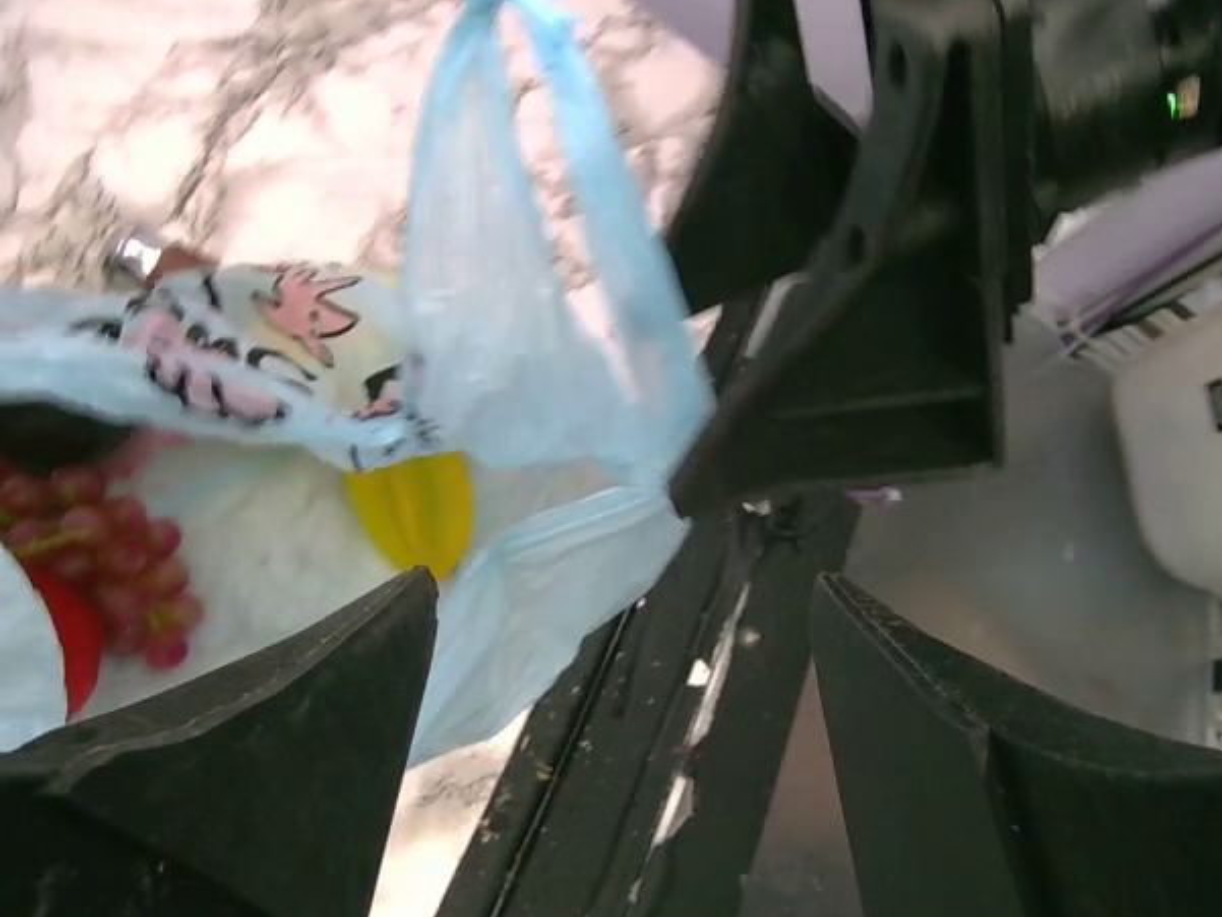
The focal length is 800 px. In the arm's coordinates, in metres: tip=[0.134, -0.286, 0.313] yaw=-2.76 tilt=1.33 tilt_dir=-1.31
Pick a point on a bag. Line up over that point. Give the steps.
Bag: at (576, 413)
Spot straight below the gripper: (448, 721)
Offset right in the image ≈ 0.021 m
Offset up in the image ≈ 0.095 m
Image right, in the arm's axes = (cos(yaw), sin(yaw)) = (cos(-2.76), sin(-2.76)) = (-0.928, -0.372)
Image up, in the arm's axes = (-sin(yaw), cos(yaw)) = (0.372, -0.928)
Move = offset right × image right + offset up × image up = 0.021 × (-0.928, -0.372) + 0.095 × (0.372, -0.928) = (0.016, -0.096) m
New position = tip + move = (0.134, -0.286) + (0.016, -0.096) = (0.150, -0.382) m
Distance to move = √(0.016² + (-0.096)²) = 0.097 m
Lined up before moving (within 0.02 m)? 0.097 ≥ 0.02, so no
